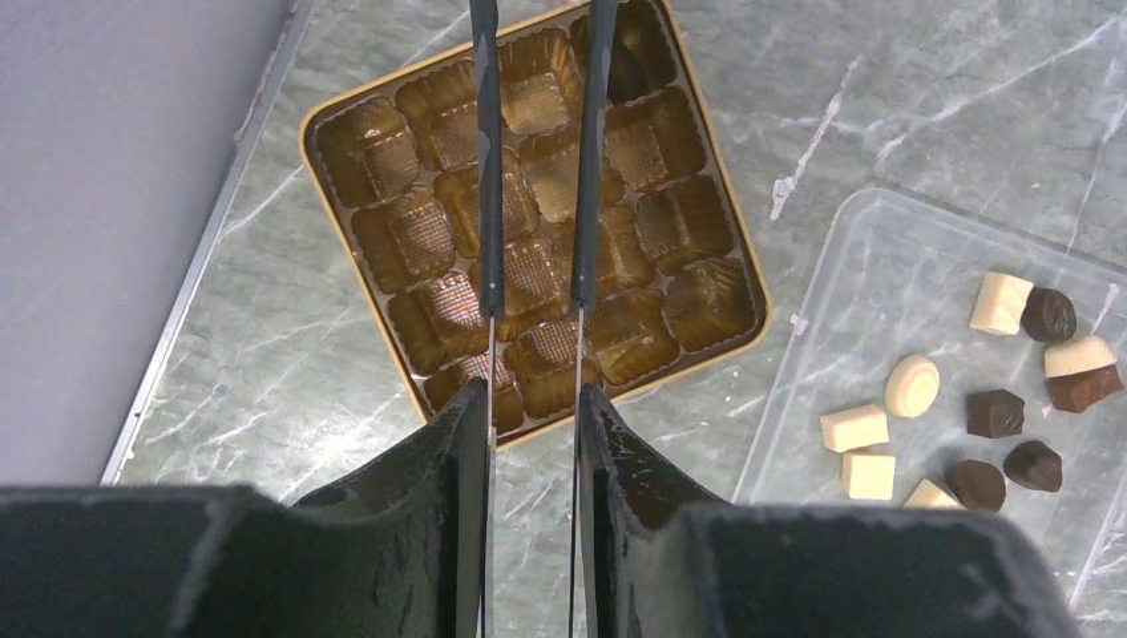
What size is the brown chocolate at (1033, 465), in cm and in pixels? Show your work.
True size ~ 3.0 cm
Edge pixels: (1033, 441), (1033, 489)
Size in the image = 489 - 441 = 48 px
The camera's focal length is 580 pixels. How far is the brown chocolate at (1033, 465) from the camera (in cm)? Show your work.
Distance = focal length * true size / size in the image = 580 * 3.0 / 48 = 36.2 cm
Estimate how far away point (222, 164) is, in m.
0.310
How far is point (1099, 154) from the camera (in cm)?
34.7
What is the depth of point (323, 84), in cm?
30.5
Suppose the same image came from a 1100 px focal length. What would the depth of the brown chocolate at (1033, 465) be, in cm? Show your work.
Distance = focal length * true size / size in the image = 1100 * 3.0 / 48 = 68.8 cm
